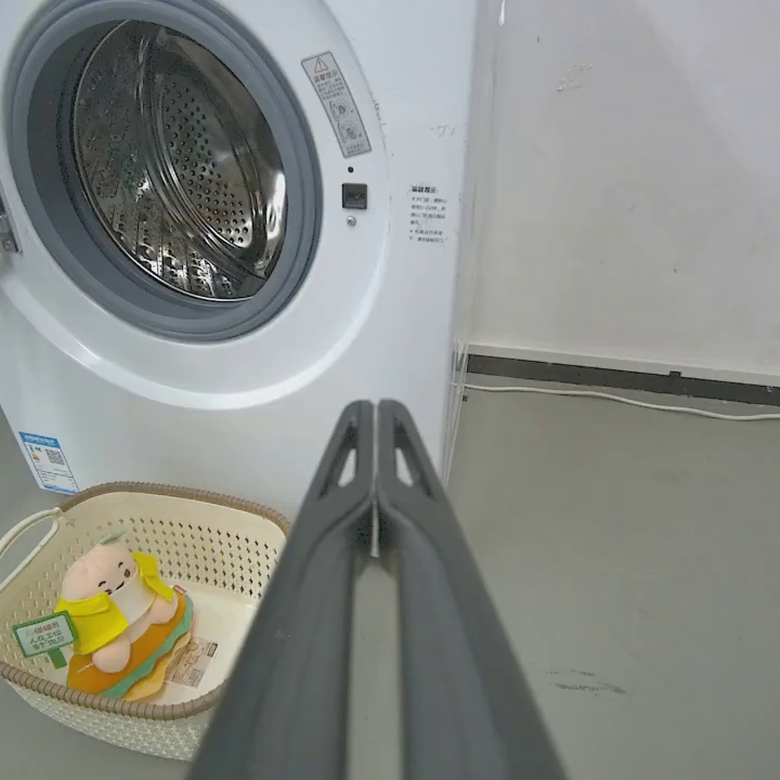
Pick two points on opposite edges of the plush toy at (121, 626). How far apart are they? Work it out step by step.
True size ≈ 13.5 cm
Edges: (60, 592), (172, 656)
Size in pixels = sqrt((172 - 60)^2 + (656 - 592)^2) = 129 px
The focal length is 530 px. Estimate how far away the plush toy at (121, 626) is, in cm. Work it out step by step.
Distance = focal length * true size / size in pixels = 530 * 13.5 / 129 = 55.5 cm
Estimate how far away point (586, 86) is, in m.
0.808
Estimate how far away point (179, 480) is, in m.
0.704
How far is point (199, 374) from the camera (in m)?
0.621
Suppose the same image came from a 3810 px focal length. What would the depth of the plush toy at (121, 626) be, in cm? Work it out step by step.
Distance = focal length * true size / size in pixels = 3810 * 13.5 / 129 = 398.7 cm
